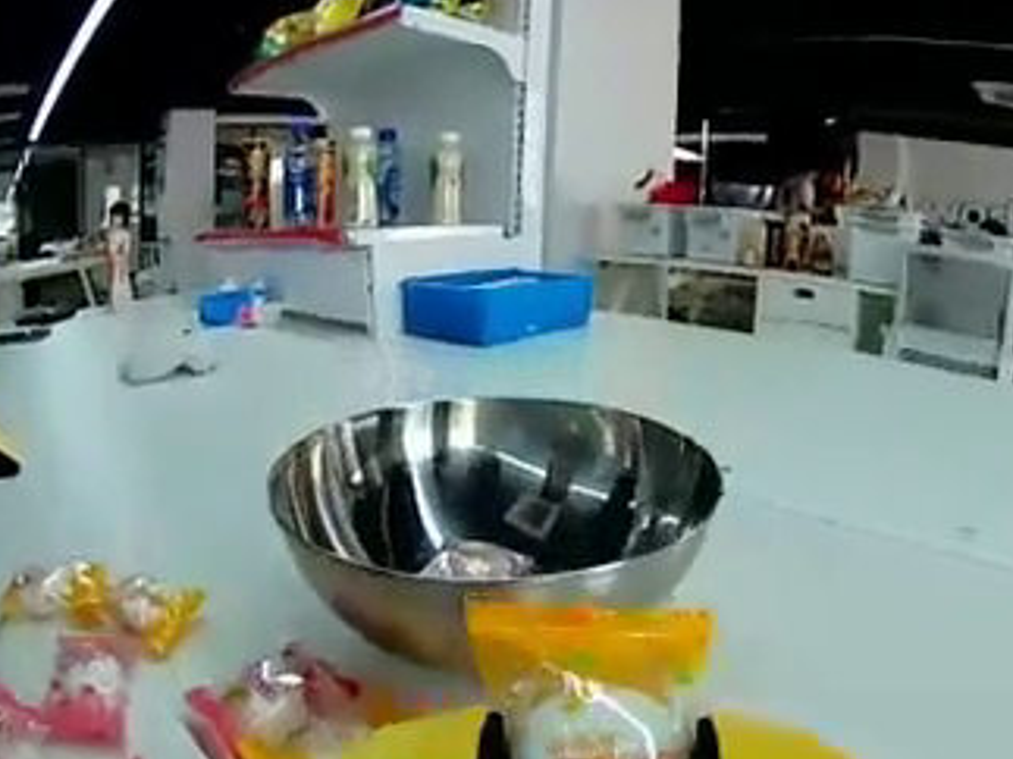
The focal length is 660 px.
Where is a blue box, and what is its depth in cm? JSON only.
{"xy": [481, 308], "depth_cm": 93.0}
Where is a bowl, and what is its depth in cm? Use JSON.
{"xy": [591, 490], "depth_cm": 33.6}
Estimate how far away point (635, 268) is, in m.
3.019
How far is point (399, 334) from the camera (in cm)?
102.7
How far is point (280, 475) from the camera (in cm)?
27.0
